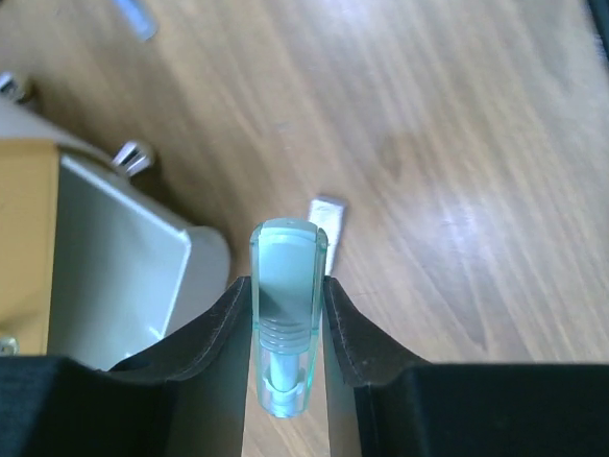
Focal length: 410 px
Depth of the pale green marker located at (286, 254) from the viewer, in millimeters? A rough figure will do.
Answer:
142 millimetres
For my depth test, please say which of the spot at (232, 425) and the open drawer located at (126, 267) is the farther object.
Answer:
The open drawer located at (126, 267)
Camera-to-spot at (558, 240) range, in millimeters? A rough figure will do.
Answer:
221 millimetres
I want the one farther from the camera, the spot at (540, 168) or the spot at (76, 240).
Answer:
The spot at (76, 240)
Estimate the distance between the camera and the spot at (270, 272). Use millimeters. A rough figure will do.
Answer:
145 millimetres
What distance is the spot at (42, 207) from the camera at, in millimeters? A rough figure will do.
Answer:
213 millimetres
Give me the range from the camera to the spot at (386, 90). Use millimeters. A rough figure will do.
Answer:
229 millimetres
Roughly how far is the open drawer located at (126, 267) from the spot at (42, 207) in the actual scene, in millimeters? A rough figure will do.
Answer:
110 millimetres
